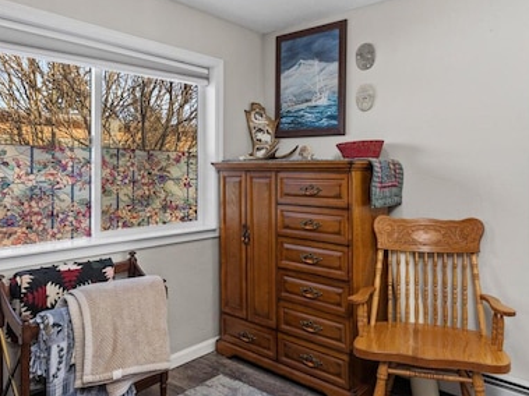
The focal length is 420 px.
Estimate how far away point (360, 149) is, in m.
2.627
